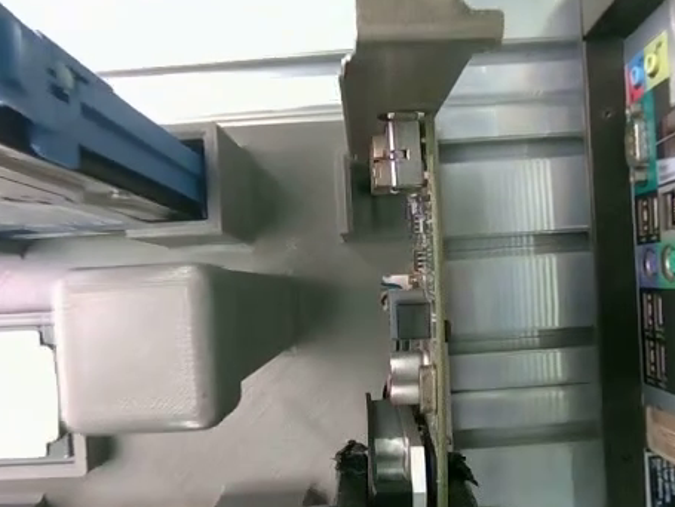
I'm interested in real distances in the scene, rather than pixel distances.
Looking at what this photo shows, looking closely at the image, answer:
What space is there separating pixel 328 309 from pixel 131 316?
0.143 m

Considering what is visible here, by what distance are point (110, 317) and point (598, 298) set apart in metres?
0.184

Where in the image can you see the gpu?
(420,277)

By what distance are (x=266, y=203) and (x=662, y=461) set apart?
18.7 cm

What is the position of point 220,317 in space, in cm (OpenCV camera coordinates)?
(-2.1, 1.2, 10.6)

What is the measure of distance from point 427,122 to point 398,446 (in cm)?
7.0

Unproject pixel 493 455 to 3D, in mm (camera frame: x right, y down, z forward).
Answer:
(66, 85, 237)

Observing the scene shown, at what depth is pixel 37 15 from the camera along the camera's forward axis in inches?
10.21

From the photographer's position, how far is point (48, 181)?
0.448 feet

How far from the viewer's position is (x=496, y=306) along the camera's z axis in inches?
9.44

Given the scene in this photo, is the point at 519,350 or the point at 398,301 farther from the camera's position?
the point at 519,350

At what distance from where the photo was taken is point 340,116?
0.814 feet

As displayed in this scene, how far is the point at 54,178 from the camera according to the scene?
0.134 meters

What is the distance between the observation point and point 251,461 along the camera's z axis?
9.38 inches

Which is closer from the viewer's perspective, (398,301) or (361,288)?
(398,301)

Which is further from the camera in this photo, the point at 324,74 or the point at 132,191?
the point at 324,74

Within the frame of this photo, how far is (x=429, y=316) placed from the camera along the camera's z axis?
13.0 centimetres

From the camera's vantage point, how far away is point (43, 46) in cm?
11.3
